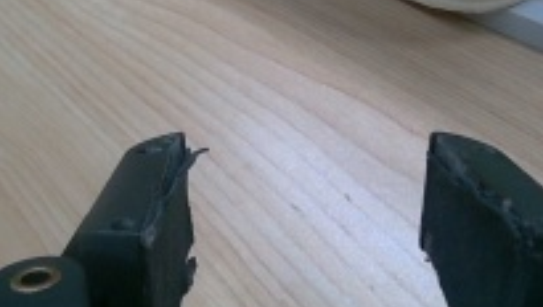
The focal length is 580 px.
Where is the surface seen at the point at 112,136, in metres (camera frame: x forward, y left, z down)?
(0.229, 0.064, -0.007)

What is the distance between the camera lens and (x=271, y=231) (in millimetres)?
190

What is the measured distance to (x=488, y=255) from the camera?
0.265ft

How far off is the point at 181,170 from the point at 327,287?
9.5cm

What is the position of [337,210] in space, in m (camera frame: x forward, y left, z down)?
(0.188, -0.022, 0.019)

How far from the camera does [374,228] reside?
0.181 meters

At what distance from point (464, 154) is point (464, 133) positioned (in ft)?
0.340

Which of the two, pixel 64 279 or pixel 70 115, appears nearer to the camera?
pixel 64 279

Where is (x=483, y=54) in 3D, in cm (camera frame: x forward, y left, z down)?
(20.6, -7.6, -3.5)

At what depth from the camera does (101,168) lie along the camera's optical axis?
22.2 centimetres

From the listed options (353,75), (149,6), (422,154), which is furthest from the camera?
(149,6)

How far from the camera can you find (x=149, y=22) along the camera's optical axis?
0.260 m

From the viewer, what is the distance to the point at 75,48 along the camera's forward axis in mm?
264

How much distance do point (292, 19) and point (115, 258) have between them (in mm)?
182

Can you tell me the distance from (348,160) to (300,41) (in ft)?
0.197

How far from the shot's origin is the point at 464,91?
20.0cm

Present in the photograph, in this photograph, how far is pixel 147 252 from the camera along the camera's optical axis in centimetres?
7.3

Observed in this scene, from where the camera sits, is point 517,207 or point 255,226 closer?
point 517,207

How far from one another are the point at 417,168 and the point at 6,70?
0.639 ft

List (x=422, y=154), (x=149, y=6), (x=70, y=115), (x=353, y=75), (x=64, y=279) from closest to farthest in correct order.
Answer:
1. (x=64, y=279)
2. (x=422, y=154)
3. (x=353, y=75)
4. (x=70, y=115)
5. (x=149, y=6)

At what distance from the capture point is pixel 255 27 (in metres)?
0.241

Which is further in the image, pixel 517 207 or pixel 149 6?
pixel 149 6

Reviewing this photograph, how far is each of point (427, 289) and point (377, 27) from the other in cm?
10.6
